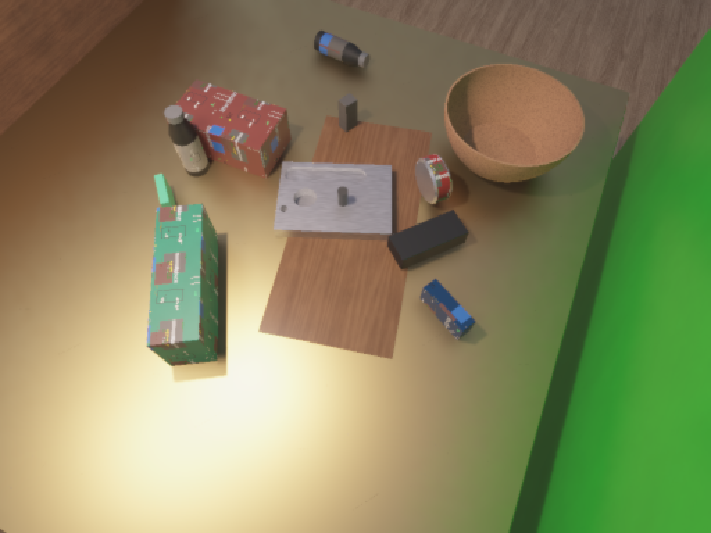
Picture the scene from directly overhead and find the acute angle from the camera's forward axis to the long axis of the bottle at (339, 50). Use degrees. 59
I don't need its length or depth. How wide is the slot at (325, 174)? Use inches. 1.4
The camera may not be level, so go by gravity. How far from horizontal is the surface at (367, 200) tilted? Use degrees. 0
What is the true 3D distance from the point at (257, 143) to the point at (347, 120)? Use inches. 7.8
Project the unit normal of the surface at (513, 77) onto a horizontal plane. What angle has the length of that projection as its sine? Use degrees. 78
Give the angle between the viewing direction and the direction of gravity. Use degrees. 27
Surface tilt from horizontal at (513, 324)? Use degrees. 0
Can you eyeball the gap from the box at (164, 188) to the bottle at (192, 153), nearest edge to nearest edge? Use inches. 1.8
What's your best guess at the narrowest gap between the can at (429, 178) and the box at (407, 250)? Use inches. 1.1
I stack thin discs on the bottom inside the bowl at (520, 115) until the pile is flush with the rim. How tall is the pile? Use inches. 4.1
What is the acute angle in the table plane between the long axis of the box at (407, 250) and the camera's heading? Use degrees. 63
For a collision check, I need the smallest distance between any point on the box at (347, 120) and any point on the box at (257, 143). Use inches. 4.0
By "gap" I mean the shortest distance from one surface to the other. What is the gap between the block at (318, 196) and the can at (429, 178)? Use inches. 1.7
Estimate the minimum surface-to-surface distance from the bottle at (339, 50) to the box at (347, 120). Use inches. 5.5
